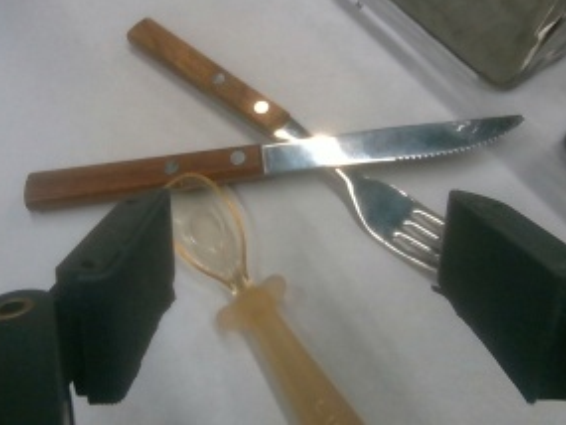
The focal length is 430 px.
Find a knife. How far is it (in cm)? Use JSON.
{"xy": [102, 181], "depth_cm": 17.6}
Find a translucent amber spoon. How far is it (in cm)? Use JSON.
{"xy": [205, 211], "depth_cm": 17.7}
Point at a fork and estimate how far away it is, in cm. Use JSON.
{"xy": [404, 225], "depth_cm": 17.0}
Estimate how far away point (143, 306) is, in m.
0.08
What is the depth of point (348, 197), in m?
0.18
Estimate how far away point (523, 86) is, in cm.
19.8
